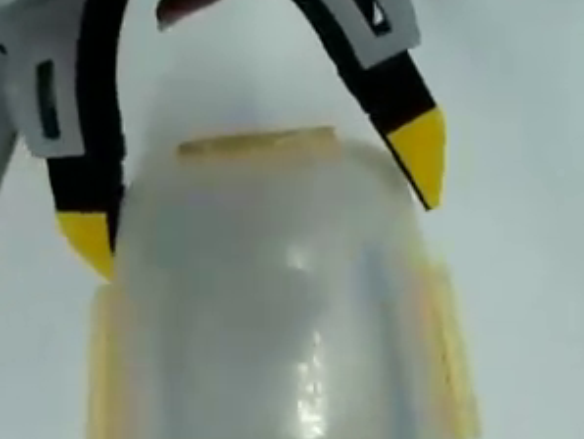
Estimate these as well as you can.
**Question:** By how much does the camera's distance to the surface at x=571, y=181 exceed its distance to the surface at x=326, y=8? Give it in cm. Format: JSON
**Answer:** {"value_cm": 13.8}

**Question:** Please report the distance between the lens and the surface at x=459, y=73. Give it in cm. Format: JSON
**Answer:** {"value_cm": 30.9}

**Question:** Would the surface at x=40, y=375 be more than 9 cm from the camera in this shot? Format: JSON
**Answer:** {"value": true}

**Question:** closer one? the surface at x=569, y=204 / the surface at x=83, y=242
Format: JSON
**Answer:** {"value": "surface at x=83, y=242"}

